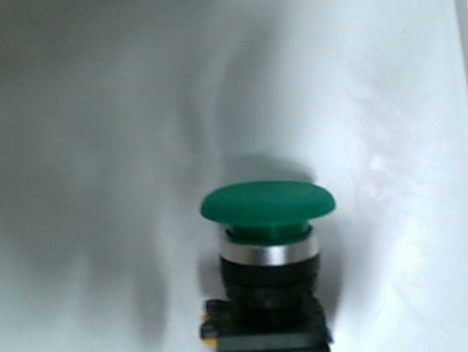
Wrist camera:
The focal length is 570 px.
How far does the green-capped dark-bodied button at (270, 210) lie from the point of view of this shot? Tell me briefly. The green-capped dark-bodied button at (270, 210) lies at roughly 6.1 inches from the camera.
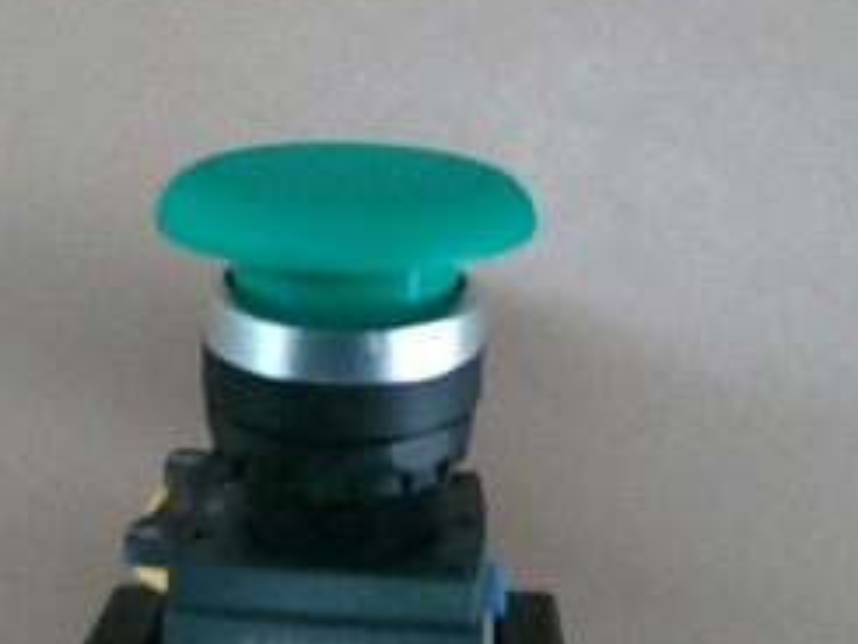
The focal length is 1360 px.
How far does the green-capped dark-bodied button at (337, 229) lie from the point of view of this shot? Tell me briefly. The green-capped dark-bodied button at (337, 229) lies at roughly 5.5 inches from the camera.
